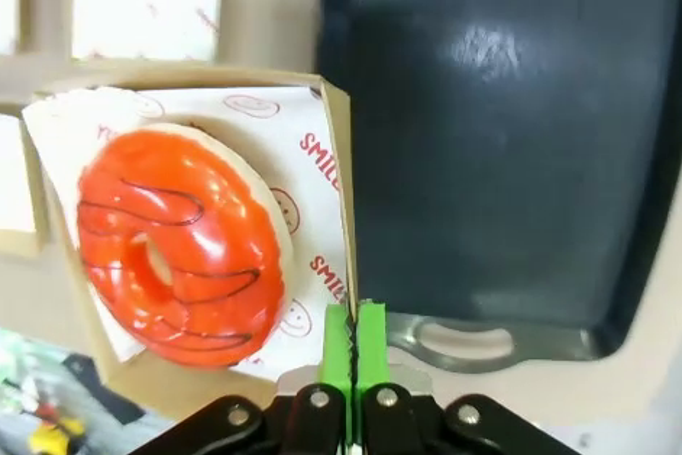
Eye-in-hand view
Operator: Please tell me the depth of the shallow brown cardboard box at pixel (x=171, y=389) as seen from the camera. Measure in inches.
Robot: 7.6 inches
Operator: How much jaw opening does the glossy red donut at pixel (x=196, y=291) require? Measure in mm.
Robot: 73 millimeters
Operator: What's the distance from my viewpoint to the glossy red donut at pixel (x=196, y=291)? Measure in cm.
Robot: 14.9 centimeters
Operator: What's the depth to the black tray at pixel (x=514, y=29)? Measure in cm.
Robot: 35.2 centimeters
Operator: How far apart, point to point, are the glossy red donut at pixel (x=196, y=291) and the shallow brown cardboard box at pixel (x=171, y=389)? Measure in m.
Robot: 0.071 meters
